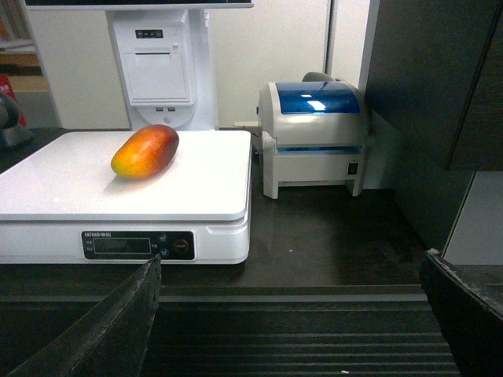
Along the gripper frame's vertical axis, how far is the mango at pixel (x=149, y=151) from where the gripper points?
9 centimeters down

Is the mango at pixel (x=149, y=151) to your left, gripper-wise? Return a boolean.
True

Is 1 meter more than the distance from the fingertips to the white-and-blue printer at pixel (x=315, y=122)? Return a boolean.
True

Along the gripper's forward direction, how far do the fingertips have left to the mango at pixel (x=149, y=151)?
30 centimeters

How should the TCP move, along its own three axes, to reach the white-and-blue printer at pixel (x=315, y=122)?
7 centimeters right, 8 centimeters down, 41 centimeters forward

